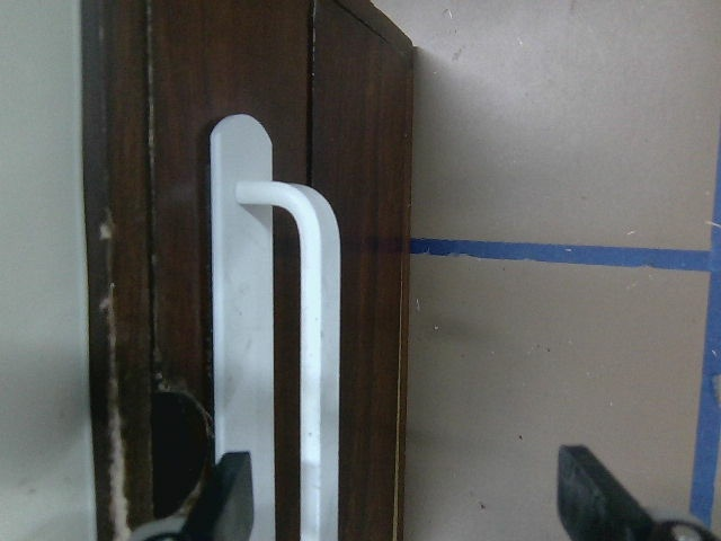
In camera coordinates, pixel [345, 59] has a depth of 23.2 centimeters.
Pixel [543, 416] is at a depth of 29.1 centimeters.
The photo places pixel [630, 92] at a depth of 26.1 centimeters.
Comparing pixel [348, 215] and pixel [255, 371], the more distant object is pixel [348, 215].
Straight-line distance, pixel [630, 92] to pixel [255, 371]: 22.6 centimeters.
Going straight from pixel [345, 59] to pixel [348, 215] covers 7.0 centimeters.
